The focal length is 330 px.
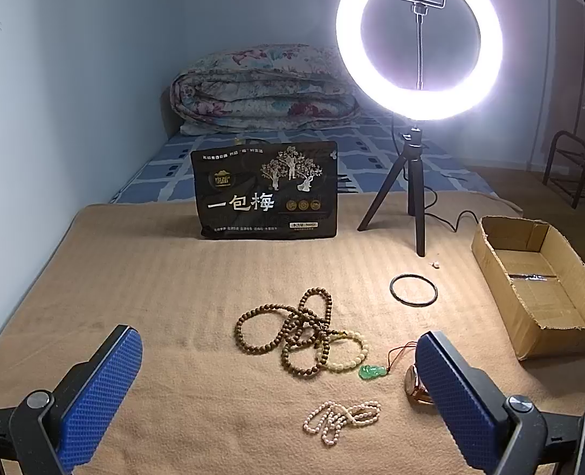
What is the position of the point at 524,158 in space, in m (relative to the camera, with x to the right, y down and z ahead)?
(1.622, -0.539, 1.851)

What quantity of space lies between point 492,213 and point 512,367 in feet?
1.395

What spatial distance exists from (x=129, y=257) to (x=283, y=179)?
0.291 metres

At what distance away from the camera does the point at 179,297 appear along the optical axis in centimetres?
44.0

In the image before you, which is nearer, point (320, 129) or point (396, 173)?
point (396, 173)

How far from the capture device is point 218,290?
1.495ft

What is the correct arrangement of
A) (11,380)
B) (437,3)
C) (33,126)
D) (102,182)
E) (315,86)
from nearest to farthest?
(11,380), (437,3), (33,126), (102,182), (315,86)

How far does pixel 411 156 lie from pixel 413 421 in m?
0.394

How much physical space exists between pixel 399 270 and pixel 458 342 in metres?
0.157

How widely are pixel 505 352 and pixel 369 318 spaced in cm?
19.2

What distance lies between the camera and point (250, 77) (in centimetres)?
110.3

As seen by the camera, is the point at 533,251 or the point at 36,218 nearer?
the point at 36,218

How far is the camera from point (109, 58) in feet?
2.224

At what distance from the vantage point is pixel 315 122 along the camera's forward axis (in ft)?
4.020

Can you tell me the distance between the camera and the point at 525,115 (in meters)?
1.688

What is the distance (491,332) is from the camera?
0.371m

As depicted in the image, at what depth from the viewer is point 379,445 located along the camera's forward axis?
263 mm

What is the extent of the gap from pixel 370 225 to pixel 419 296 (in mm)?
204

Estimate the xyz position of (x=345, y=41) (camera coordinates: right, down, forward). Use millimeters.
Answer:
(78, -274, 405)

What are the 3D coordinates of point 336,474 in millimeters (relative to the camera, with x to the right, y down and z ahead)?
(42, 211, 239)

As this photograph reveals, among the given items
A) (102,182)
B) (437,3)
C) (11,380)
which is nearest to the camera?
(11,380)

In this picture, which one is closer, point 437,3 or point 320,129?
point 437,3

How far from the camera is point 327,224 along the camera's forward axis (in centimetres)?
56.2
